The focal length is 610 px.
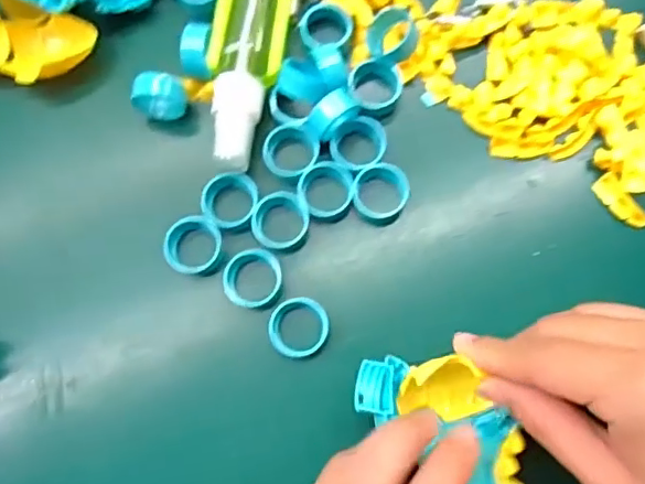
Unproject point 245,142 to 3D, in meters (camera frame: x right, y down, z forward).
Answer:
(-0.035, -0.045, 0.282)

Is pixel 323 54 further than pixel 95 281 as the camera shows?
No

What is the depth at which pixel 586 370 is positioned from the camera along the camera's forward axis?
195mm

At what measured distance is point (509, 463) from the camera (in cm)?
22.7

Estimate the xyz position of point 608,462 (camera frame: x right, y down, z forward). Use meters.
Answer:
(0.096, 0.074, 0.199)

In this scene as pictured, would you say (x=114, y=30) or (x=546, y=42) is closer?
(x=546, y=42)

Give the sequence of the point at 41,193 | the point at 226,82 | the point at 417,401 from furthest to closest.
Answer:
the point at 41,193, the point at 226,82, the point at 417,401

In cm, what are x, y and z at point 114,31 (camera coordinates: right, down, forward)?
(-10.8, -10.9, 32.5)

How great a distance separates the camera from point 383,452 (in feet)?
0.668

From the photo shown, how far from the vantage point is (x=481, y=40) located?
11.92 inches

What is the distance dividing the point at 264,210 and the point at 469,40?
0.434ft

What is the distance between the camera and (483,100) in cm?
29.6

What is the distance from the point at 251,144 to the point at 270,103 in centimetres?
2.5

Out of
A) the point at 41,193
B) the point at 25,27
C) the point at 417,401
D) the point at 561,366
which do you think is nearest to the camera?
the point at 561,366

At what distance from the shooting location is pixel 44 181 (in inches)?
13.92

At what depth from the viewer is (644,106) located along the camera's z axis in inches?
11.35

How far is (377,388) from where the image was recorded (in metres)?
0.250

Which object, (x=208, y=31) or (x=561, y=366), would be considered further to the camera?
(x=208, y=31)

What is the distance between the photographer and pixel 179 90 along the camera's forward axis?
0.296m

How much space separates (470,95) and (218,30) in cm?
12.4

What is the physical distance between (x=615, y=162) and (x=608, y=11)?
82 millimetres

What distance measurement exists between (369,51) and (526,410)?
0.601 feet
